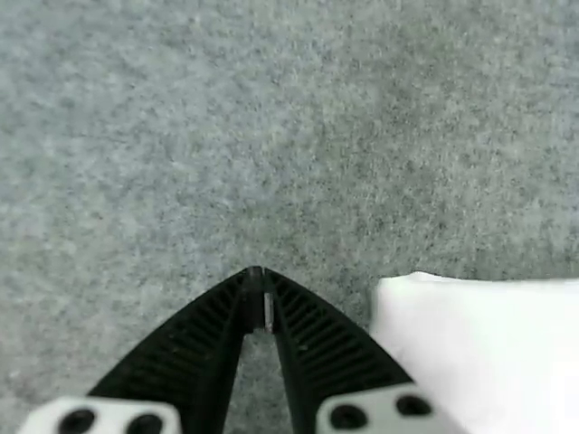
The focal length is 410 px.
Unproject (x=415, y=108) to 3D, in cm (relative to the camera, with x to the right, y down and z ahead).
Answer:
(5.0, -3.8, 15.2)

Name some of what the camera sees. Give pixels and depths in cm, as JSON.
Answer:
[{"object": "bare table", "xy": [271, 108], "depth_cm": 13.9}]

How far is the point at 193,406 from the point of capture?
0.078 m

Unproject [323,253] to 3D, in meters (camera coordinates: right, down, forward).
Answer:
(0.016, 0.015, 0.143)

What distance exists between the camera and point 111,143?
5.07 inches

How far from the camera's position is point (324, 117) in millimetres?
143

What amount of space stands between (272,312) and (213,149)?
0.056 metres

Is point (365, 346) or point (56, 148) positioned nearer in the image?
point (365, 346)

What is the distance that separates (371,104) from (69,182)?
0.104 metres

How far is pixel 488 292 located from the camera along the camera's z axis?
0.484 ft

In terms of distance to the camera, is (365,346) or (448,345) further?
(448,345)

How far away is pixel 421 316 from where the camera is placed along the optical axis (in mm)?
143

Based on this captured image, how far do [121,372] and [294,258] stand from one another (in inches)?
2.71

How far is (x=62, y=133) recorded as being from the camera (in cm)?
12.6

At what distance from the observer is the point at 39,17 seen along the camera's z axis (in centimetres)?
12.4

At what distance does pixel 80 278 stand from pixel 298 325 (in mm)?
71

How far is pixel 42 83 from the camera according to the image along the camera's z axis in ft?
0.409

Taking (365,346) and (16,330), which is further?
(16,330)
